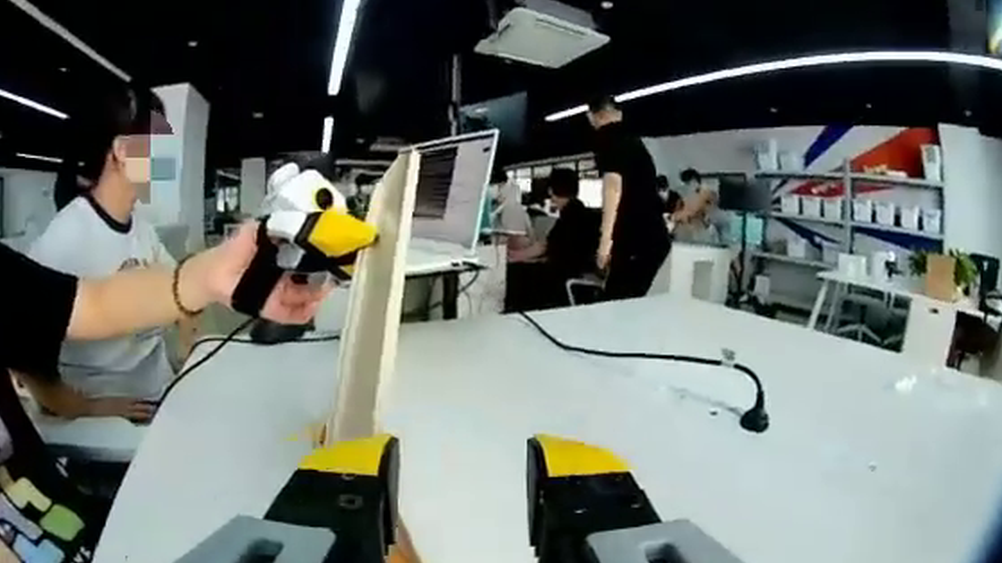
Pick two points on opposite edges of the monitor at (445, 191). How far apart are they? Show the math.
True size ≈ 22.0 cm
Edge pixels: (436, 240), (457, 136)
Size in the image = √((457 − 436)² + (240 − 136)²) = 106 px
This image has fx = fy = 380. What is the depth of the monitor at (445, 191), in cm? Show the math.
Depth = focal length × true size ÷ size in the image = 380 × 22.0 ÷ 106 = 78.9 cm
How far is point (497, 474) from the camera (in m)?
0.28
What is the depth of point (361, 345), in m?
0.20
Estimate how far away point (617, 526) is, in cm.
6.1
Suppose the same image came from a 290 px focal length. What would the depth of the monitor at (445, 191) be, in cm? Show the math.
Depth = focal length × true size ÷ size in the image = 290 × 22.0 ÷ 106 = 60.2 cm
